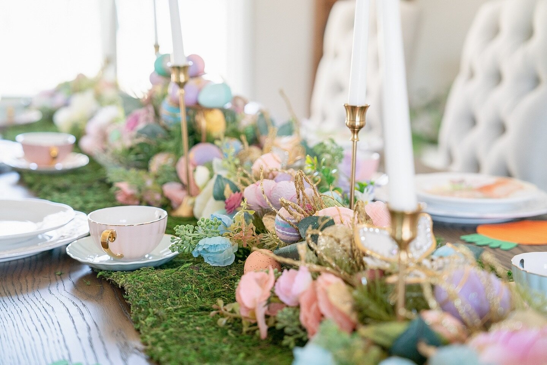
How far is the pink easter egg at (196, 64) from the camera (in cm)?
107.1
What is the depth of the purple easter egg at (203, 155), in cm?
99.6
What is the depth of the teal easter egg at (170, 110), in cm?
109.5
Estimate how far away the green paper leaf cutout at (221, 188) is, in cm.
81.6
